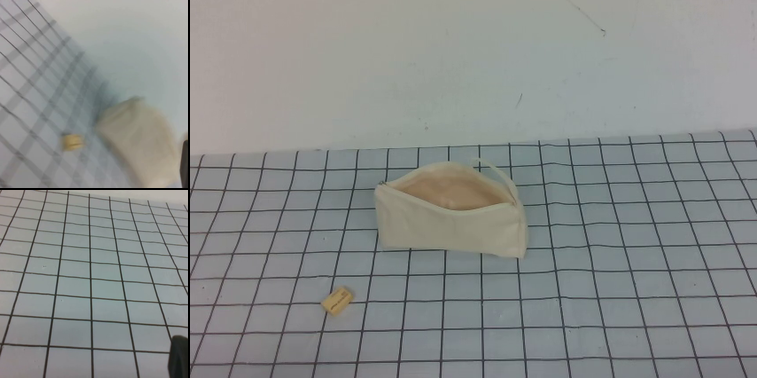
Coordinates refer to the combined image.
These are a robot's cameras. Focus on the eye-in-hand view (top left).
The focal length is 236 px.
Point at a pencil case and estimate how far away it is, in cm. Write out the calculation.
Location: (141, 141)
Endpoints: (122, 159), (169, 124)
Size in pixels = √((169 − 122)² + (159 − 124)²) = 59 px
True size ≈ 11.8 cm
Depth = focal length × true size ÷ size in pixels = 236 × 11.8 ÷ 59 = 47.2 cm
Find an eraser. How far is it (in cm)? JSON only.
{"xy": [72, 141], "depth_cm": 35.9}
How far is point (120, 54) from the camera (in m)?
0.60
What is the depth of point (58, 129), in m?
0.36
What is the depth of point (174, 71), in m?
0.60
